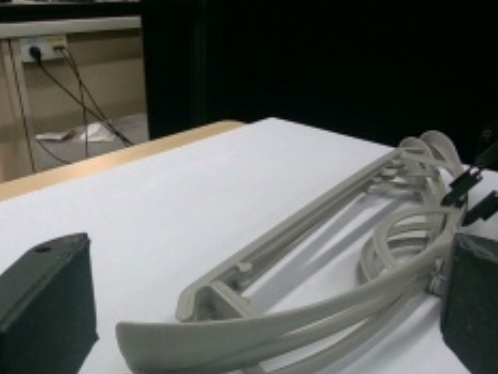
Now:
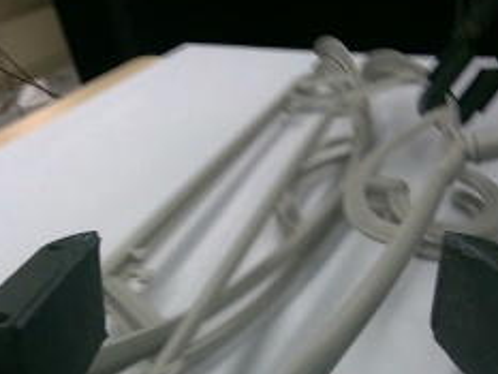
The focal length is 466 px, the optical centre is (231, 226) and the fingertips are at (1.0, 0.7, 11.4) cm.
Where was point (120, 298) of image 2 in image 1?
[226, 297]
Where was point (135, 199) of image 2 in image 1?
[225, 239]
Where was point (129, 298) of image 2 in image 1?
[234, 298]
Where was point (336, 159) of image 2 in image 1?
[416, 237]
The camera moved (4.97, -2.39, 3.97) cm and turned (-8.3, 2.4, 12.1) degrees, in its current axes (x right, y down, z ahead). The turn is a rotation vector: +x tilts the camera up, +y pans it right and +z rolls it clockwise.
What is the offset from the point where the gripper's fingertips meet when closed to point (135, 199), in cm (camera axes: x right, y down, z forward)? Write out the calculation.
Match in image 1: (225, 239)
Lens distortion: small
Without the rotation = (225, 239) rotated by (8.3, -2.4, -12.1) degrees = (201, 175)
Parallax in x = 201 - 135 = 66 px
Pixels from centre = 201 - 231 = -30 px
Depth = (focal length · move right - pixels from centre · move ahead) / parallax = (466 · 4.97 - (-30) · 3.97) / 66 = (2316.02 - (-119.1)) / 66 = 2435.12 / 66 = 36.9 cm
Right of the camera = (x - centre x) · depth / focal length = (135 - 231) · 36.9 / 466 = -7.6 cm
Down from the camera = (y - centre y) · depth / focal length = (199 - 226) · 36.9 / 466 = -2.1 cm
From the fingertips = (right, down, depth) - fingertips = (-7.6, -2.1, 36.9) - (1.0, 0.7, 11.4) = (-8.6, -2.8, 25.5) cm
Would closing now pinch that exact spot? no
